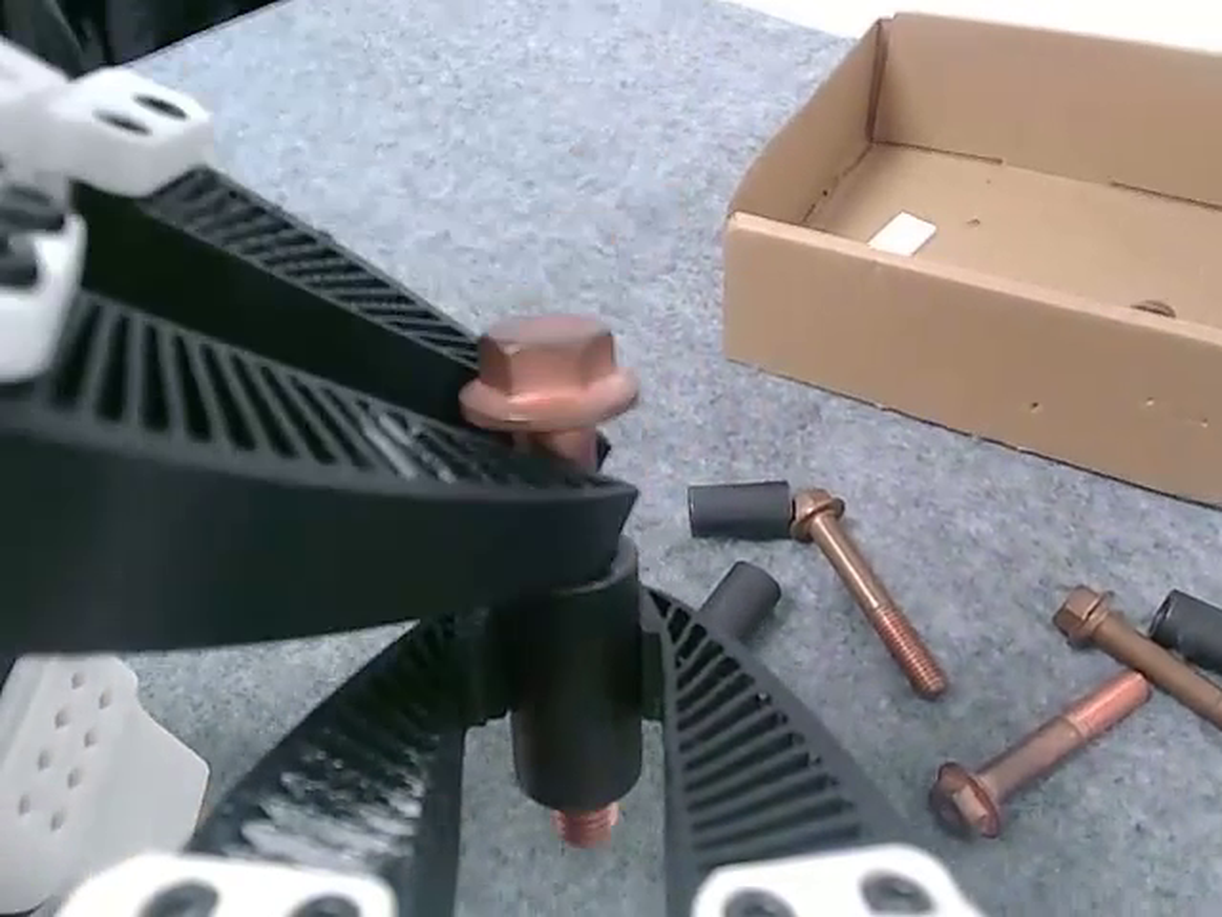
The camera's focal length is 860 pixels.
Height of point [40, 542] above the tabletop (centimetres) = 19.9
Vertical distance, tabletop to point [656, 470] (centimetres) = 0.0
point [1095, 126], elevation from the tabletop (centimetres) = 3.1
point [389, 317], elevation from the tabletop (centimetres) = 17.5
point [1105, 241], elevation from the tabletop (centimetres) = 0.0
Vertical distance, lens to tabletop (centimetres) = 24.6
